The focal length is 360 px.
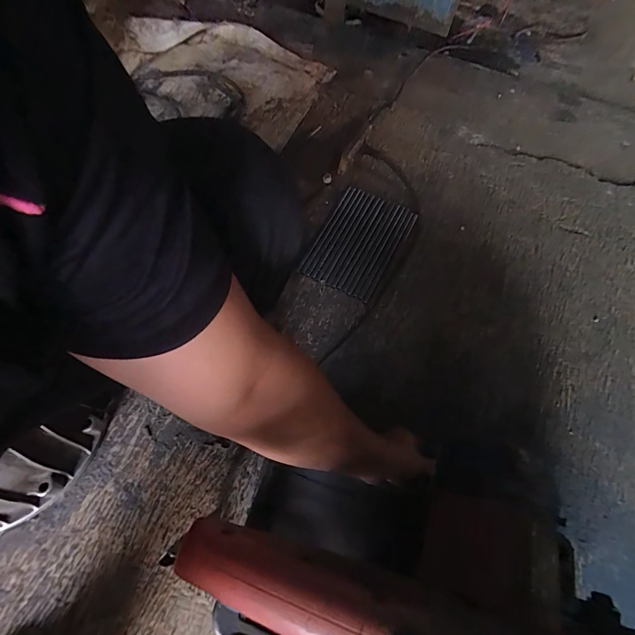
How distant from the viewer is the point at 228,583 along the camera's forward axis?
0.203 m

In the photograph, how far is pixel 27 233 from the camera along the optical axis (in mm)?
133

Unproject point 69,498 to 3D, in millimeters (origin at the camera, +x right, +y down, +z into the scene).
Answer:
(-374, 273, 538)

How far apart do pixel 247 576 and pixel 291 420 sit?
0.429 ft

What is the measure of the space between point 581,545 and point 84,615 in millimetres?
733

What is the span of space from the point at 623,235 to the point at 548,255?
223 mm

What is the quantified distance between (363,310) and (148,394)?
509mm

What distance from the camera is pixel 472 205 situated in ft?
2.820

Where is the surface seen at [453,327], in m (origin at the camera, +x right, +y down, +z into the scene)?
(0.264, 0.020, 0.693)

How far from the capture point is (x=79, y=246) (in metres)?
0.157

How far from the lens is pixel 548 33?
3.828 ft

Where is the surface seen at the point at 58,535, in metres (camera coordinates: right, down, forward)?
(-0.376, 0.316, 0.519)

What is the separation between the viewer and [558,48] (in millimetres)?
1147

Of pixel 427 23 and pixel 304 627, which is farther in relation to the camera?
pixel 427 23

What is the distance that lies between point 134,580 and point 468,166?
41.38 inches

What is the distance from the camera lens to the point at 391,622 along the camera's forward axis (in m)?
0.184

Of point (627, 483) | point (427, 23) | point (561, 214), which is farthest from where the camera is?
point (427, 23)

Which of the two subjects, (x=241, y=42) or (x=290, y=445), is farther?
(x=241, y=42)

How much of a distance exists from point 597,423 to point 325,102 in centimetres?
100.6

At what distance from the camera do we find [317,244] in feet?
2.499

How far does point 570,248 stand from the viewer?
805mm

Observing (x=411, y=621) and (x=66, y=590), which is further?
(x=66, y=590)

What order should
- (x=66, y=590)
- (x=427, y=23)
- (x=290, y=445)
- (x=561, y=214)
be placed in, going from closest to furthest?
(x=290, y=445) → (x=66, y=590) → (x=561, y=214) → (x=427, y=23)
